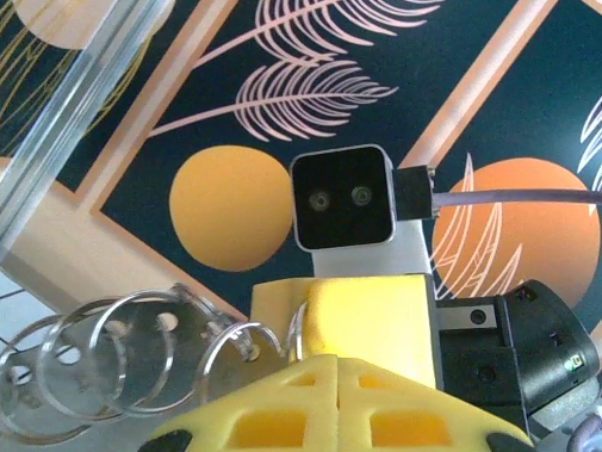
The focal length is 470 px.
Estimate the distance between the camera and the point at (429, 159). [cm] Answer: 62.7 cm
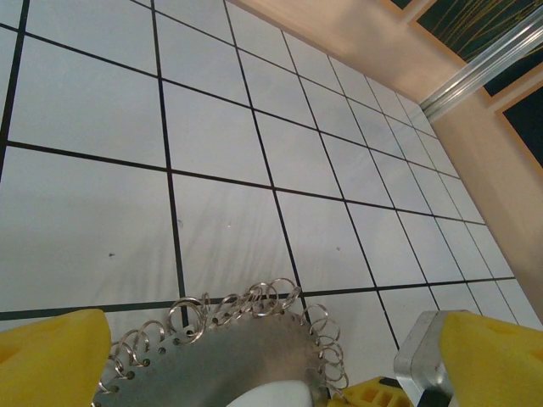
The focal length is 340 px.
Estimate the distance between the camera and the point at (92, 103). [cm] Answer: 24.2 cm
